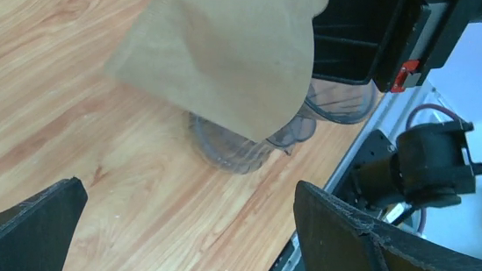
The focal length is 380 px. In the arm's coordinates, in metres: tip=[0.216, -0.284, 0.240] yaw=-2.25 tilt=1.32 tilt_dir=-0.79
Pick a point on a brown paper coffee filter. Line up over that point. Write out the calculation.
Brown paper coffee filter: pixel (212, 52)
Where the gripper would land: (83, 253)
Error right in the picture ≈ 0.015 m
Error up in the picture ≈ 0.070 m
Picture right, in the arm's axes = (cos(yaw), sin(yaw)) = (cos(-2.25), sin(-2.25)) = (-0.628, -0.778)
Picture up, in the arm's axes = (-sin(yaw), cos(yaw)) = (0.778, -0.628)
Move = error right × picture right + error up × picture up = 0.015 × (-0.628, -0.778) + 0.070 × (0.778, -0.628) = (0.045, -0.056) m
Target = tip + move = (0.216, -0.284) + (0.045, -0.056) = (0.261, -0.340) m
Distance to move = √(0.045² + (-0.056)²) = 0.072 m
Lined up before moving (within 0.02 m)? 0.072 ≥ 0.02, so no
